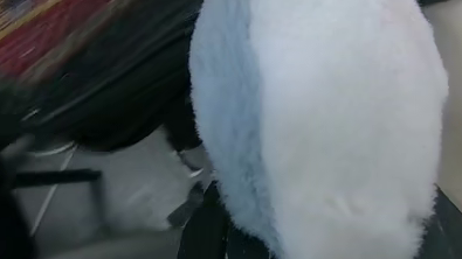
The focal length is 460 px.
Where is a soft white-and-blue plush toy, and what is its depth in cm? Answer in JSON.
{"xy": [318, 72], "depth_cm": 5.9}
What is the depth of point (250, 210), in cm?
6.4
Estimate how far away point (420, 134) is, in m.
0.062
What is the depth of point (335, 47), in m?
0.060
